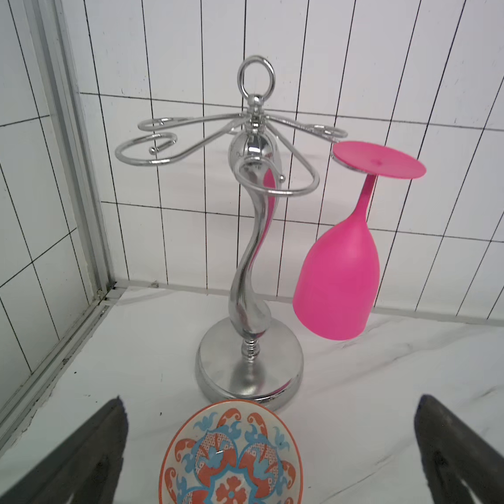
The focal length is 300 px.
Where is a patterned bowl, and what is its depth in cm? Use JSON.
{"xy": [230, 455], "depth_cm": 29.9}
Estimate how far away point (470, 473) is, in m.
0.060
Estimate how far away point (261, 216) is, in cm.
29.5
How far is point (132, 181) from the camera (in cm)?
48.1
